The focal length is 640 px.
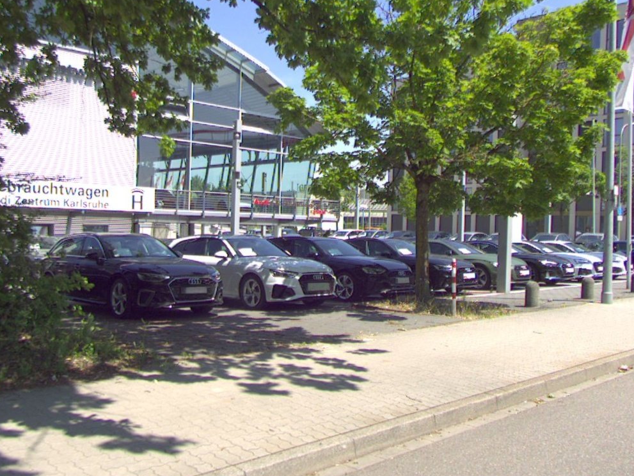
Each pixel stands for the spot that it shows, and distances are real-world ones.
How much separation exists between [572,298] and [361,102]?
309 inches

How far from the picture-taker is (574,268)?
2002 cm

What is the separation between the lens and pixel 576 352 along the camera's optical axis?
813 centimetres

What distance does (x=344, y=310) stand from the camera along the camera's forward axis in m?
11.3

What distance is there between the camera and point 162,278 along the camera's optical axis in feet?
32.1

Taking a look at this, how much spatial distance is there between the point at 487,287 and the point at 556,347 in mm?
9878

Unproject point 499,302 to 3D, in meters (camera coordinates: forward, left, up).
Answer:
(13.33, -3.64, -1.25)

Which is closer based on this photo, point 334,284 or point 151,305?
point 151,305

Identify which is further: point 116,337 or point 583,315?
point 583,315

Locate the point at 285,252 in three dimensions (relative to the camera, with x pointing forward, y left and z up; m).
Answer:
(13.39, 0.68, -0.30)

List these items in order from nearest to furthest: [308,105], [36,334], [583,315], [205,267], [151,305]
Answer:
[36,334], [151,305], [205,267], [583,315], [308,105]

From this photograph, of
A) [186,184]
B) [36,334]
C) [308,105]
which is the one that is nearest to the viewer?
[36,334]

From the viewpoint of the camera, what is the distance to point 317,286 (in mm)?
11763

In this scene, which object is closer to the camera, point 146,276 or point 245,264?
point 146,276

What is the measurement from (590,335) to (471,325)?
1586 mm

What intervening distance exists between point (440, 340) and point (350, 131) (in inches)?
173

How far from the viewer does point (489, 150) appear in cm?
1175

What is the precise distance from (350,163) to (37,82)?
20.4ft

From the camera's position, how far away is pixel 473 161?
11.8 meters

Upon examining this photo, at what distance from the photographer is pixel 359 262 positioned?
13848 mm

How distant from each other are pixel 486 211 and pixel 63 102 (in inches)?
722

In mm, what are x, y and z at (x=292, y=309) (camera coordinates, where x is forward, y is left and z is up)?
(11404, 461, -1237)

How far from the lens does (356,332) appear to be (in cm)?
861
